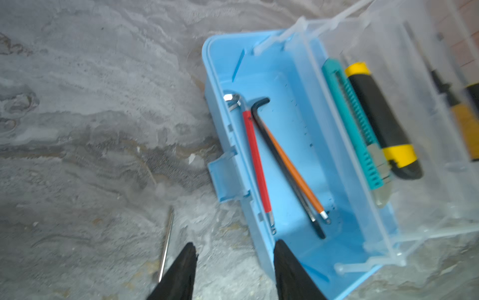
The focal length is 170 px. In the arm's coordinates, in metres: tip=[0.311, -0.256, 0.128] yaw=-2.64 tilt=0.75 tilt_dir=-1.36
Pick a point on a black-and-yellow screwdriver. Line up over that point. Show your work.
Black-and-yellow screwdriver: pixel (398, 149)
Going straight down, the gripper lands at: (207, 224)
Offset right in the image ≈ 0.191 m
Offset up in the image ≈ 0.076 m
Image right, in the arm's axes = (cos(yaw), sin(yaw)) = (cos(-2.64), sin(-2.64)) = (-0.877, -0.481)
Image up, in the arm's axes = (-sin(yaw), cos(yaw)) = (0.481, -0.877)
Move = offset right * image right + offset up * image up = 0.191 * (-0.877, -0.481) + 0.076 * (0.481, -0.877) = (-0.131, -0.159) m
New position = tip + move = (0.311, -0.256) + (-0.131, -0.159) = (0.180, -0.415) m
Distance to move = sqrt((-0.131)^2 + (-0.159)^2) = 0.206 m
Already lined up (within 0.02 m)? 0.206 >= 0.02, so no
